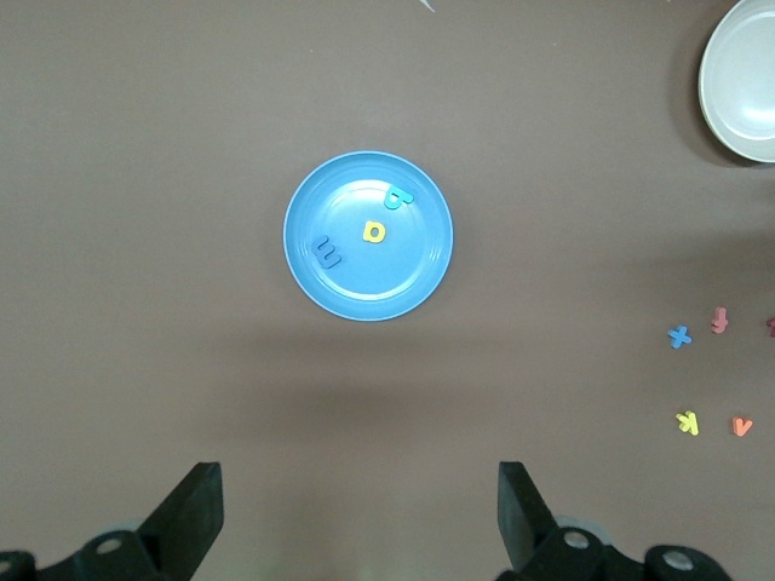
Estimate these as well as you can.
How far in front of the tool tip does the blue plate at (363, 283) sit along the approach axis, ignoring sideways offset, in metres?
~0.410 metres

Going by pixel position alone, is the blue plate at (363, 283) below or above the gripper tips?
above

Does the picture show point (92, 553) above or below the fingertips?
below

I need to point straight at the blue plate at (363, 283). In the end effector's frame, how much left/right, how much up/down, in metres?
left 0.024 metres, up 0.041 metres

